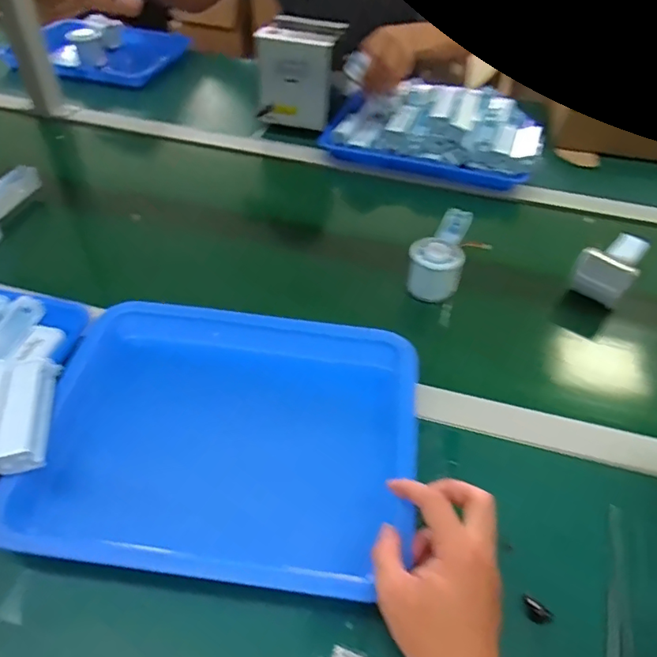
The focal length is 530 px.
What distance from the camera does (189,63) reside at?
1.160 meters

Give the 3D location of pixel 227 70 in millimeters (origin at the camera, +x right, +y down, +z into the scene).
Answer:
(-228, -584, 1197)

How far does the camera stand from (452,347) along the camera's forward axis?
0.957 metres

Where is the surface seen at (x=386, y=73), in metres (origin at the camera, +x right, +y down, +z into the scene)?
(0.095, -0.418, 0.866)

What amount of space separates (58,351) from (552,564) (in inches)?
19.35

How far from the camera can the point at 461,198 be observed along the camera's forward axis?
891 mm

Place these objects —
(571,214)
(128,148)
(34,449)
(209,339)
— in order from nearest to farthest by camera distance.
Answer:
(34,449), (209,339), (571,214), (128,148)

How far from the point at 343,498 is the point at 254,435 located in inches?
4.56

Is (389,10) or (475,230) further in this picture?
(389,10)

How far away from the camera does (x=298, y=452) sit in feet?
1.880

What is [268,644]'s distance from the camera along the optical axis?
0.396 metres

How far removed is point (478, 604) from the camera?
33.7 centimetres

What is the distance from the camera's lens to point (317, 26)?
89.6 cm

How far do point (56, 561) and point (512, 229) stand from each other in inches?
30.42

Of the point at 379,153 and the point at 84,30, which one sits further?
the point at 84,30

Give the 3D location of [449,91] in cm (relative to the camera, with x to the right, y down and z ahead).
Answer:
(19.8, -38.6, 86.3)

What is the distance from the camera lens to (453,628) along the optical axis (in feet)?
1.096

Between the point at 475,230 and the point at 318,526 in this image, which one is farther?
the point at 475,230

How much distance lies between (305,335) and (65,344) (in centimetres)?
24.3

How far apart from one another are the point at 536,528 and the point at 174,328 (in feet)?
1.264

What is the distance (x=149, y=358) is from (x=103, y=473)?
4.71 inches

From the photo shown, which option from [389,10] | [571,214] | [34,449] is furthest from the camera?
[389,10]

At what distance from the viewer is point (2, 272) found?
2.269ft
